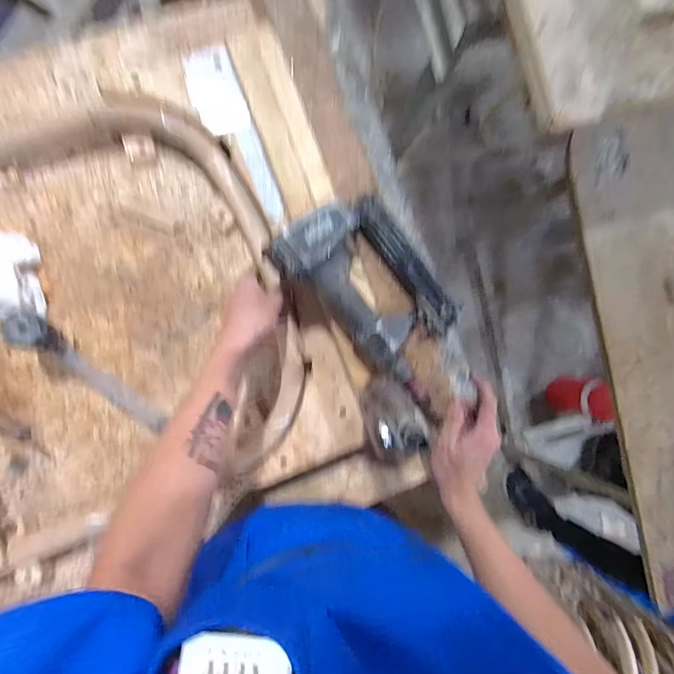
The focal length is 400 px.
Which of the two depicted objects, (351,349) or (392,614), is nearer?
(392,614)

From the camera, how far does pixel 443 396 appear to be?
0.538m

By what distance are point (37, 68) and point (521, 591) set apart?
908 millimetres

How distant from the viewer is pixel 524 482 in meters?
1.460

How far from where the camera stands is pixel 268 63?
52.0cm

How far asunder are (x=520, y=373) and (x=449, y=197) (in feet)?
2.456

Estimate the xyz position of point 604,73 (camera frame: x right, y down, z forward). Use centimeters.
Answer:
(38.9, -38.2, 57.6)

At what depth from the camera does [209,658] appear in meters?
0.202

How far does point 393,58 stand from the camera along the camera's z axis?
157.4 centimetres

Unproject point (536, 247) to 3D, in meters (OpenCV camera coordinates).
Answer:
(0.798, -0.359, 1.587)

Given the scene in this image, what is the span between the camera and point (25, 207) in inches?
21.68

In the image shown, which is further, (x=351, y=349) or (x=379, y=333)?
(x=351, y=349)

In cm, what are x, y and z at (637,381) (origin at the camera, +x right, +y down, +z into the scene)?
(61.1, 9.1, 80.8)

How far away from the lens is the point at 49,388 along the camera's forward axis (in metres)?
0.559

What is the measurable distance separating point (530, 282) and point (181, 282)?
1.482m

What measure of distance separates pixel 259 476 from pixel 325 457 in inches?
3.75

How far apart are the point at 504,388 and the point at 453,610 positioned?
1245 mm

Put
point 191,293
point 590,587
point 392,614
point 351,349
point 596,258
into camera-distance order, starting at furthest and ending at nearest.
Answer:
point 590,587, point 596,258, point 191,293, point 351,349, point 392,614

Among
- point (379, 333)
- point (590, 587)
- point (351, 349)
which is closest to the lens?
point (379, 333)

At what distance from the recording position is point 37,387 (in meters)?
0.557

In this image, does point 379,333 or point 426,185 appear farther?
point 426,185

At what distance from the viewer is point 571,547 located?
134.3 centimetres

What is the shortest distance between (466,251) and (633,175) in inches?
24.41
